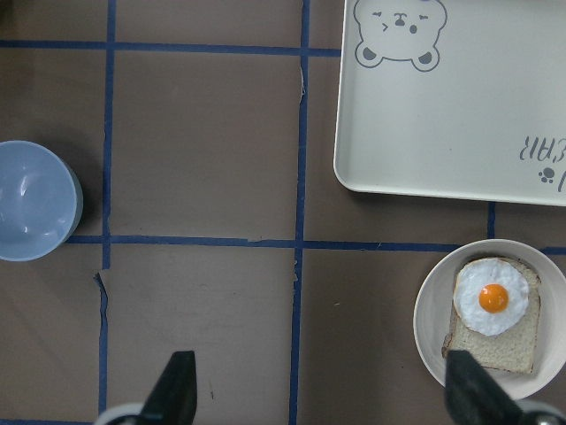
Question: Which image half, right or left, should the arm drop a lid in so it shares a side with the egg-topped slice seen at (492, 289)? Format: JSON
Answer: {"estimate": "right"}

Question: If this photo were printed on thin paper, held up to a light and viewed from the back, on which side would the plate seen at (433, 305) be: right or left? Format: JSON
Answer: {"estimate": "left"}

